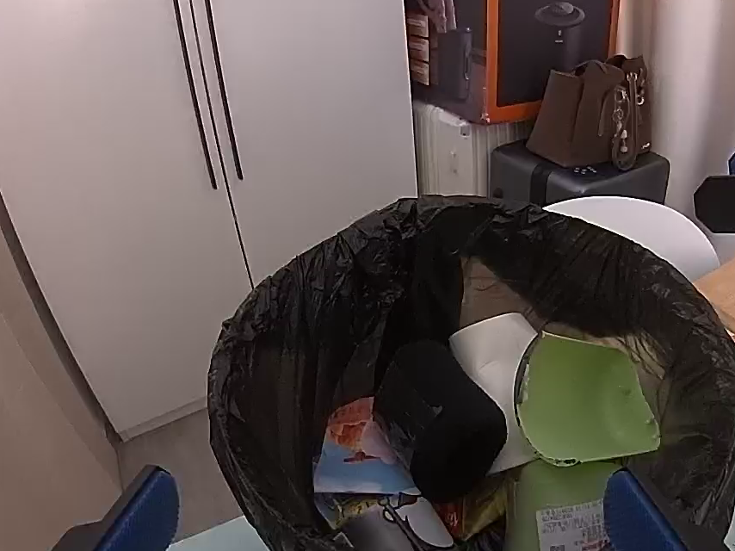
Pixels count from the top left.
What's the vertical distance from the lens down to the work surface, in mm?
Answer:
334
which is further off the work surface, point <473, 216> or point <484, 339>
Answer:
point <473, 216>
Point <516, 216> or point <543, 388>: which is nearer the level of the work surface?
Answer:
point <543, 388>
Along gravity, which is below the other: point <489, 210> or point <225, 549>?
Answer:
point <225, 549>
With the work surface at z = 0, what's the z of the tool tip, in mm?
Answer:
225
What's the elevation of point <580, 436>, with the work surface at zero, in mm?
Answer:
110
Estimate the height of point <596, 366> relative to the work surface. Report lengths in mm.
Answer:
124
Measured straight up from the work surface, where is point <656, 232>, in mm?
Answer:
40
